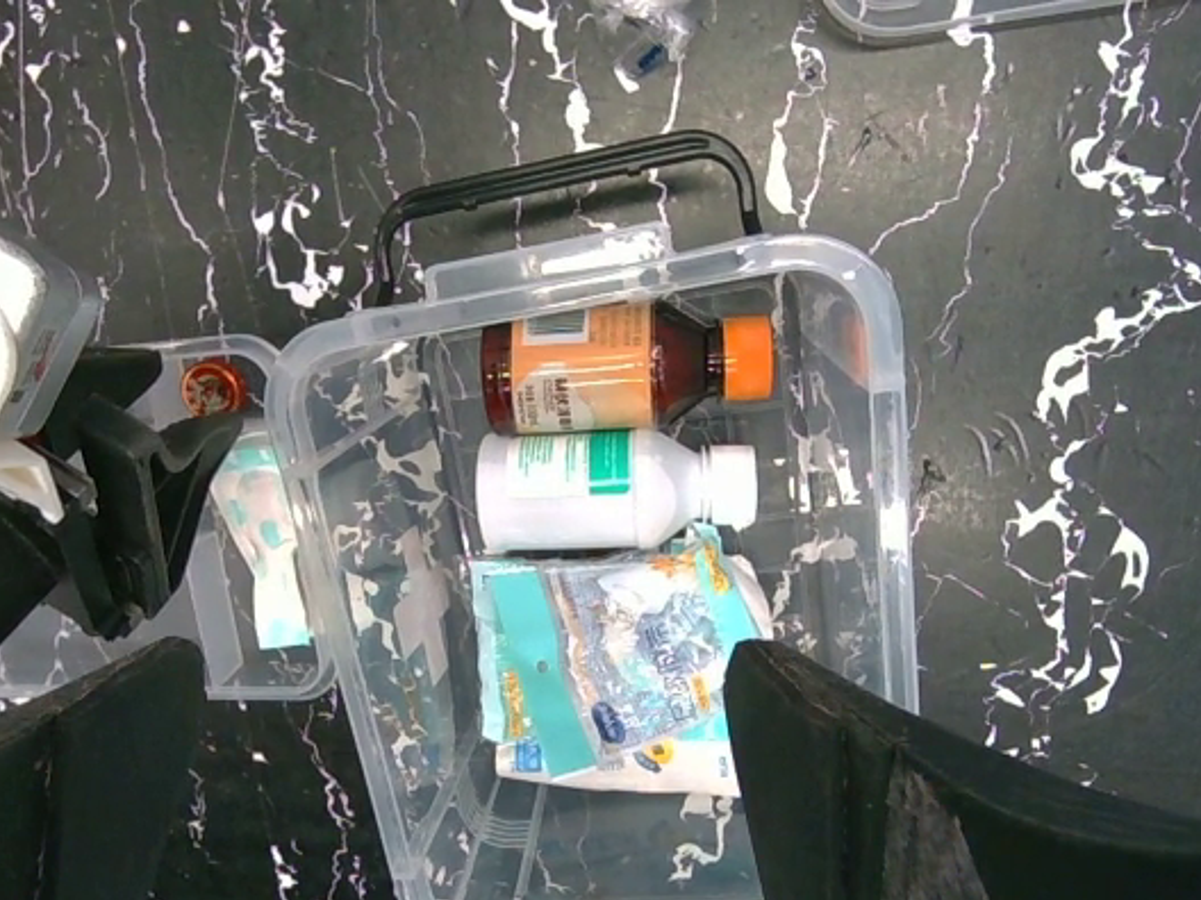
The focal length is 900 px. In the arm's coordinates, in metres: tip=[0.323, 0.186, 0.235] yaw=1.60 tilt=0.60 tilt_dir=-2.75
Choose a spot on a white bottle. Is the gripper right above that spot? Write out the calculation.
White bottle: pixel (583, 489)
Going straight down, the gripper lands at: (594, 440)
Gap right in the image ≈ -0.002 m
Gap up in the image ≈ -0.016 m
Image right, in the arm's axes = (cos(yaw), sin(yaw)) = (cos(1.60), sin(1.60)) = (-0.029, 1.000)
Image up, in the arm's axes = (-sin(yaw), cos(yaw)) = (-1.000, -0.029)
Move = gap right * image right + gap up * image up = -0.002 * (-0.029, 1.000) + (-0.016) * (-1.000, -0.029) = (0.016, -0.002) m
Goal = tip + move = (0.323, 0.186) + (0.016, -0.002) = (0.339, 0.184) m
Distance to move = sqrt(0.016^2 + (-0.002)^2) = 0.016 m
Lined up (within 0.02 m)? 0.016 < 0.02, so yes
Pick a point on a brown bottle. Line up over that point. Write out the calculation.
Brown bottle: pixel (624, 364)
Going straight down, the gripper lands at: (594, 440)
Gap right in the image ≈ 0.010 m
Gap up in the image ≈ 0.028 m
Image right, in the arm's axes = (cos(yaw), sin(yaw)) = (cos(1.60), sin(1.60)) = (-0.029, 1.000)
Image up, in the arm's axes = (-sin(yaw), cos(yaw)) = (-1.000, -0.029)
Move = gap right * image right + gap up * image up = 0.010 * (-0.029, 1.000) + 0.028 * (-1.000, -0.029) = (-0.028, 0.009) m
Goal = tip + move = (0.323, 0.186) + (-0.028, 0.009) = (0.295, 0.195) m
Distance to move = sqrt((-0.028)^2 + 0.009^2) = 0.029 m
Lined up to begin with (within 0.02 m)? 0.029 >= 0.02, so no
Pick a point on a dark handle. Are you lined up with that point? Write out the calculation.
Dark handle: pixel (669, 148)
Going straight down, the gripper lands at: (594, 440)
Gap right in the image ≈ 0.023 m
Gap up in the image ≈ 0.091 m
Image right, in the arm's axes = (cos(yaw), sin(yaw)) = (cos(1.60), sin(1.60)) = (-0.029, 1.000)
Image up, in the arm's axes = (-sin(yaw), cos(yaw)) = (-1.000, -0.029)
Move = gap right * image right + gap up * image up = 0.023 * (-0.029, 1.000) + 0.091 * (-1.000, -0.029) = (-0.092, 0.020) m
Goal = tip + move = (0.323, 0.186) + (-0.092, 0.020) = (0.231, 0.206) m
Distance to move = sqrt((-0.092)^2 + 0.020^2) = 0.094 m
Lined up (within 0.02 m)? 0.094 >= 0.02, so no
